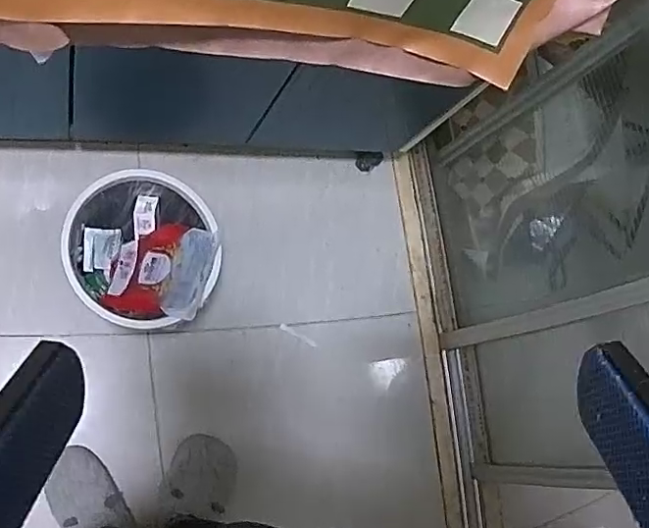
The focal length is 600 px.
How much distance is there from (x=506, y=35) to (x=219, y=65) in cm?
42.4

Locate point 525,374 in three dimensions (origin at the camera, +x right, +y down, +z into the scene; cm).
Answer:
(43.2, 24.7, 123.1)

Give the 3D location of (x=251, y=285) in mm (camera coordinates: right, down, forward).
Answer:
(-158, 47, 1292)

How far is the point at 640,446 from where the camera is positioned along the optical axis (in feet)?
0.32

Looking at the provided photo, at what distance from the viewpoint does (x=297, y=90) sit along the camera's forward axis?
99.1cm

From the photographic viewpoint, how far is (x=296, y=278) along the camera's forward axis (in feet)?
4.39

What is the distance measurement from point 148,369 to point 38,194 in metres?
0.43

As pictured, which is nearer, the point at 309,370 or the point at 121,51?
the point at 121,51

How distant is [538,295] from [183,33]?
2.855 feet

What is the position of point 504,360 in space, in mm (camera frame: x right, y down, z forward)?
(405, 226, 1306)

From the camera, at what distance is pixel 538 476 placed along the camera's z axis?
114.5 centimetres

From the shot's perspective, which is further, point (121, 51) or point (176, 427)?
point (176, 427)

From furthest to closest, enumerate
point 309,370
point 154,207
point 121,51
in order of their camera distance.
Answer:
point 309,370
point 154,207
point 121,51

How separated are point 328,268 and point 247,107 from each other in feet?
1.52

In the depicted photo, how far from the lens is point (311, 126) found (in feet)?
3.87

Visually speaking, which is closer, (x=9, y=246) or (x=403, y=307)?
(x=9, y=246)

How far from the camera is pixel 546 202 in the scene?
1142 mm

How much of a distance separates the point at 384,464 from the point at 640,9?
1.08m

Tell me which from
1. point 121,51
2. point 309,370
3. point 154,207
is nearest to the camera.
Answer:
point 121,51

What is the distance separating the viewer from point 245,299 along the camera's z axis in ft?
4.20

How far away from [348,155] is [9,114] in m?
0.81

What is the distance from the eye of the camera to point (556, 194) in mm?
1116

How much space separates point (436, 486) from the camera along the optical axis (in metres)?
1.37
